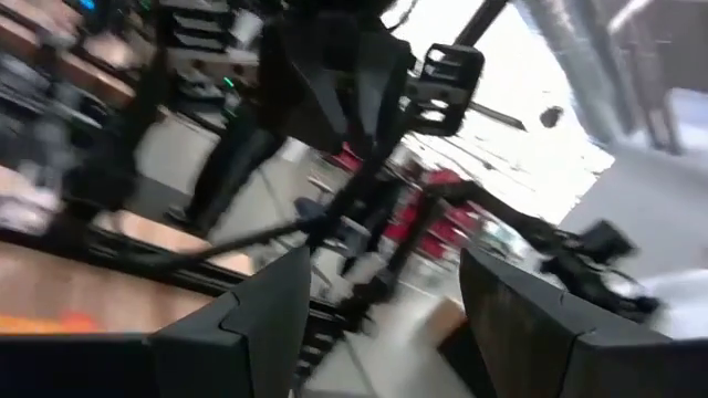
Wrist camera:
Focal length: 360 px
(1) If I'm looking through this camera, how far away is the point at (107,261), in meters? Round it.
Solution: Approximately 0.55 m.
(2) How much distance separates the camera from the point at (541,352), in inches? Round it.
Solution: Approximately 3 in.
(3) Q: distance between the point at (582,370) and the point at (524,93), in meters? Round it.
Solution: Approximately 4.26 m.
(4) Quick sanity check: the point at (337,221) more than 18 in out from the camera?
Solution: Yes.
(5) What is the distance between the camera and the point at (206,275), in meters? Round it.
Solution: Approximately 0.66 m.
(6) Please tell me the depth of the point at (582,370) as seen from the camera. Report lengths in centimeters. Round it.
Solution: Approximately 6 cm.
